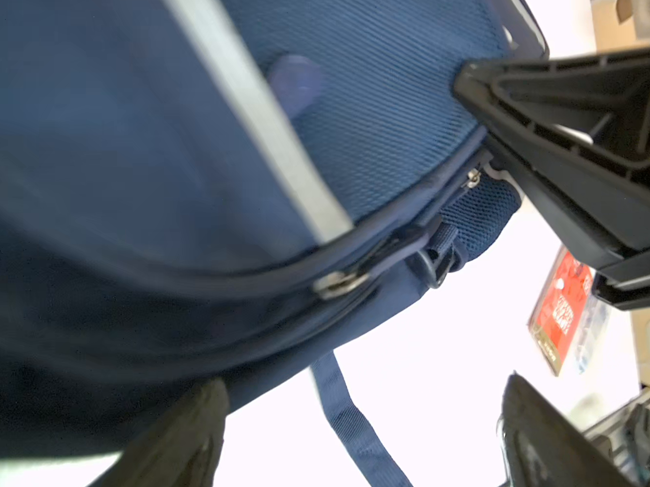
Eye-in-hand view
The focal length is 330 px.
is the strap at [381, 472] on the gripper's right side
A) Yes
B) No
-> A
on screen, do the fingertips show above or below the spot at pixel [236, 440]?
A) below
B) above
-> B
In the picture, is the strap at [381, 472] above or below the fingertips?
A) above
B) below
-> B
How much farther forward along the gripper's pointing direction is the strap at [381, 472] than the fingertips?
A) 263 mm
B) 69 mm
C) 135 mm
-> B
